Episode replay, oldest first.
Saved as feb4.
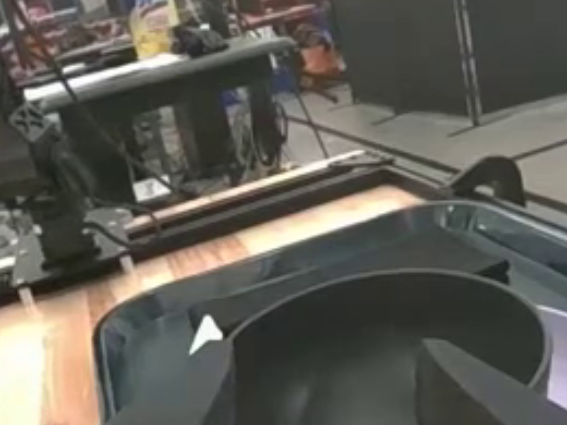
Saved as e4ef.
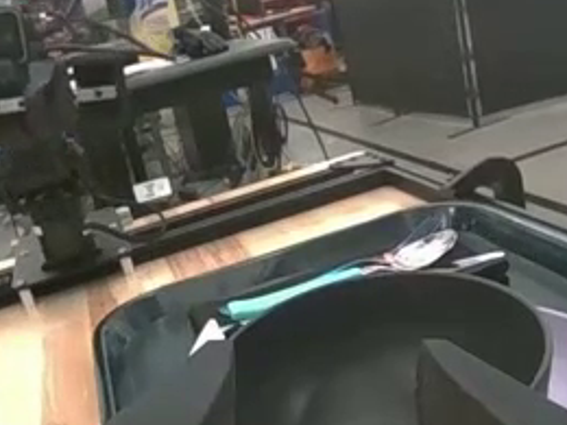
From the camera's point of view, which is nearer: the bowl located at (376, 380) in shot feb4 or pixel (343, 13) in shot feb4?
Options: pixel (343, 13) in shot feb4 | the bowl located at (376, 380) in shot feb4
the bowl located at (376, 380) in shot feb4
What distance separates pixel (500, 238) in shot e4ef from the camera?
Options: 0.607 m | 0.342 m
0.607 m
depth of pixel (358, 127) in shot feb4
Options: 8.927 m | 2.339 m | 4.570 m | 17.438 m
4.570 m
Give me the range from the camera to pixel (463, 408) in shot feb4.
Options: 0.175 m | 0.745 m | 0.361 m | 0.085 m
0.085 m
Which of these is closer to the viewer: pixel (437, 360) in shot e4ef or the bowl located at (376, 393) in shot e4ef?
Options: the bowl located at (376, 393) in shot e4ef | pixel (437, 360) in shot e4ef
pixel (437, 360) in shot e4ef
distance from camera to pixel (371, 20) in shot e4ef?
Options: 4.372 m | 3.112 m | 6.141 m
4.372 m
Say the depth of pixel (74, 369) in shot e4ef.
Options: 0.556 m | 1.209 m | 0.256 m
0.556 m
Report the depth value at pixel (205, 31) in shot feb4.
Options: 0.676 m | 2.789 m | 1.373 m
1.373 m
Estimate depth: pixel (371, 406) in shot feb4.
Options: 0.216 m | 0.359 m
0.359 m
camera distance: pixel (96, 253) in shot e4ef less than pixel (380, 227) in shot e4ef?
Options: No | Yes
No
